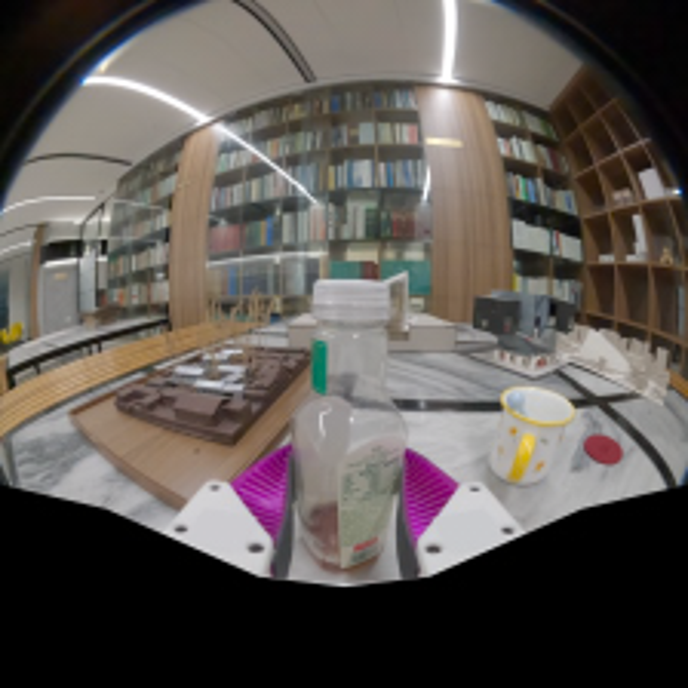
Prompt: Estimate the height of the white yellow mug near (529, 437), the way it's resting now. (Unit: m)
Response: 0.104m

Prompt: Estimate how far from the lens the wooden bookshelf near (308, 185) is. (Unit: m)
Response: 2.197m

